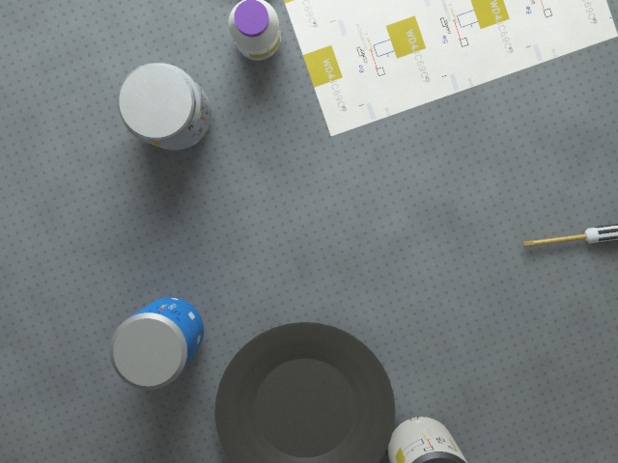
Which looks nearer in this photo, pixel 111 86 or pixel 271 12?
pixel 271 12

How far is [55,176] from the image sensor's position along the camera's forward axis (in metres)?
0.822

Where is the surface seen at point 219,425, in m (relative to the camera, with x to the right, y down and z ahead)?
(-0.087, 0.190, 0.815)

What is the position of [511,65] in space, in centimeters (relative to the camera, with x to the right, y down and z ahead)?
(19.8, -16.3, 81.7)

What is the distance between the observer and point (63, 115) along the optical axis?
2.689ft

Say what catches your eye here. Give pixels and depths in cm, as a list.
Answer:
- jar [164,106]: 71.1 cm
- plate [304,398]: 82.7 cm

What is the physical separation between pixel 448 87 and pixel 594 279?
239 millimetres

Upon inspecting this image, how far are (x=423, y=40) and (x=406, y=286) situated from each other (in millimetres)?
243

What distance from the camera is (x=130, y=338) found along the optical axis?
0.706 metres

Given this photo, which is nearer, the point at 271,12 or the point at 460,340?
the point at 271,12

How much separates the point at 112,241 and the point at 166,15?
8.97 inches

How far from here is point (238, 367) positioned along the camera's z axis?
81.4cm

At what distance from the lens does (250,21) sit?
725 mm

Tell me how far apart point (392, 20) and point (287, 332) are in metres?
0.321

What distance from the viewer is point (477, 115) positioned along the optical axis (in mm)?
820

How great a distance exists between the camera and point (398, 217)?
0.824m

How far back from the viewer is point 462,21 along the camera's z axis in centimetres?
81.6
